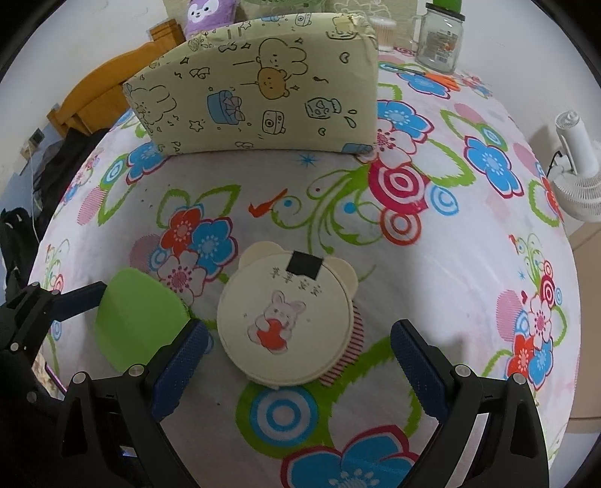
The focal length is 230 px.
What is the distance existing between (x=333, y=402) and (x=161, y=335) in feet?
0.35

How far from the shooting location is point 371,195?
0.15 m

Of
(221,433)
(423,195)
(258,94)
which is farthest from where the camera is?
(423,195)

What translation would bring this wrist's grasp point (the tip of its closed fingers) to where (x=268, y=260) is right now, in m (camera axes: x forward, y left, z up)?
(0.001, 0.019, 0.035)

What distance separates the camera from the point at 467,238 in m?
0.13

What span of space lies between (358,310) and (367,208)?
6.8cm

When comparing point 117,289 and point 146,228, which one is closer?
point 117,289

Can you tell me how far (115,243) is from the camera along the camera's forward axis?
16.1cm

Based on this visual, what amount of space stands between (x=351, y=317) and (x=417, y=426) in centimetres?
7.9

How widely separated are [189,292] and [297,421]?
0.333ft

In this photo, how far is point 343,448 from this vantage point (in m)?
0.09

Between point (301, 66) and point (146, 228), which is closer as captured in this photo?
point (301, 66)

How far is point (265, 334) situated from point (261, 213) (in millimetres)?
80

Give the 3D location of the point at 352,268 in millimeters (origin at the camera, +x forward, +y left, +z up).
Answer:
(124, -29, -7)

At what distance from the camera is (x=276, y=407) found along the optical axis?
0.11 meters

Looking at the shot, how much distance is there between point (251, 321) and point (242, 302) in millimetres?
11

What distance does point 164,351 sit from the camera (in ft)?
0.25

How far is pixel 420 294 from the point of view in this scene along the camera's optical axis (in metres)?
0.12

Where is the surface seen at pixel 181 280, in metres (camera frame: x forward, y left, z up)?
(0.140, 0.078, -0.016)

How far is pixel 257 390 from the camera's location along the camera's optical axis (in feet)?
0.36

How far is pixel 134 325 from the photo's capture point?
0.12m

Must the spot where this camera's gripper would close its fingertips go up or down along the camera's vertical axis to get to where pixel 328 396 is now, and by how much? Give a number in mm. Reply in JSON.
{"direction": "down", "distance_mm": 38}

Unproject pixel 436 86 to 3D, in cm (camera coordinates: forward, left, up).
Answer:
(22.7, -20.5, 25.4)

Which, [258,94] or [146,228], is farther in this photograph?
[146,228]

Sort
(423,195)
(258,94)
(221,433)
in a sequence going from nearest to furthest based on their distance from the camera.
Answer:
(221,433) < (258,94) < (423,195)

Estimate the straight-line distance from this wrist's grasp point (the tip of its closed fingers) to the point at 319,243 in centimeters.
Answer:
4.8

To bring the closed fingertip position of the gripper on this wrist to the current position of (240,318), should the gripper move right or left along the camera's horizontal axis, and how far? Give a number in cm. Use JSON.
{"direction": "left", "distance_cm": 3.2}
